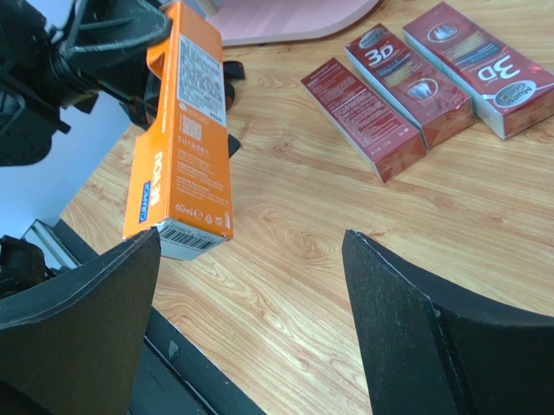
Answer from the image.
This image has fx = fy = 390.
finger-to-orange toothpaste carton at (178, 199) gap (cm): 4.0
